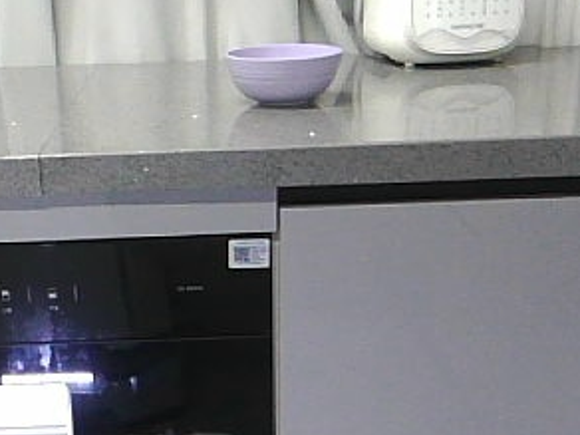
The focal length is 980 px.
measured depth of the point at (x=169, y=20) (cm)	154.7
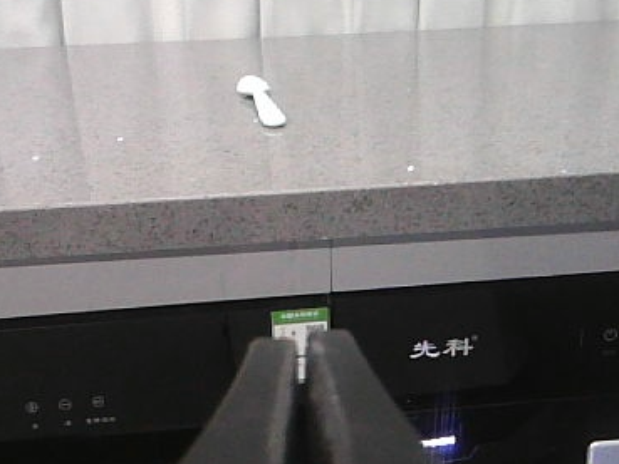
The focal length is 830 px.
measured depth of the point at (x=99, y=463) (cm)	66.8
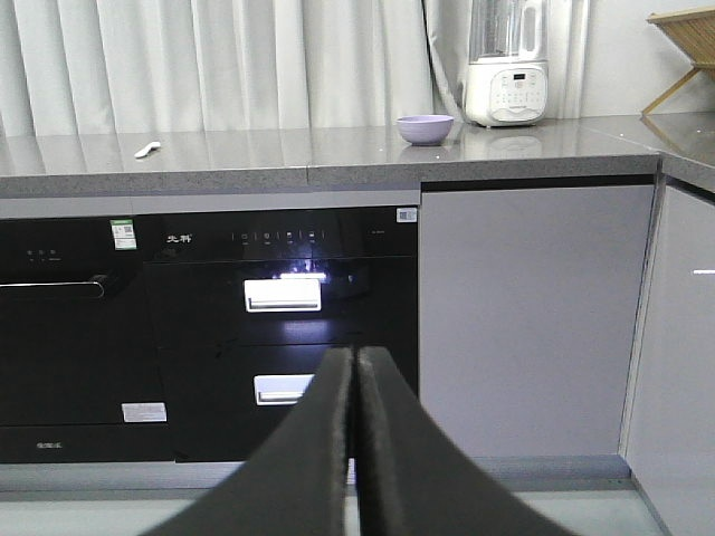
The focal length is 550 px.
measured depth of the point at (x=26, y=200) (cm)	114.9
